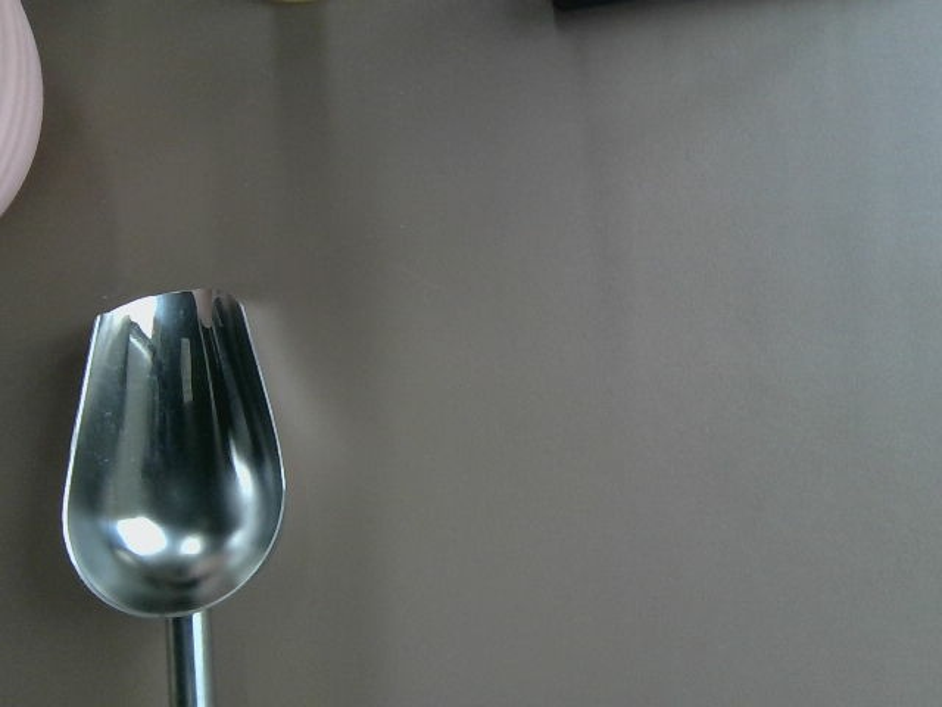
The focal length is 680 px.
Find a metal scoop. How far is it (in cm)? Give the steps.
Location: (174, 457)
Edge pixels: (65, 482), (283, 512)
Size in pixels = sqrt((283 - 65)**2 + (512 - 482)**2) = 220 px
True size ~ 9.8 cm
Distance from the camera = focal length * true size / size in pixels = 680 * 9.8 / 220 = 30.3 cm
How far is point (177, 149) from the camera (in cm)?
33.8
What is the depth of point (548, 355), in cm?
33.8
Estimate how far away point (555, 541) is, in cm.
33.7
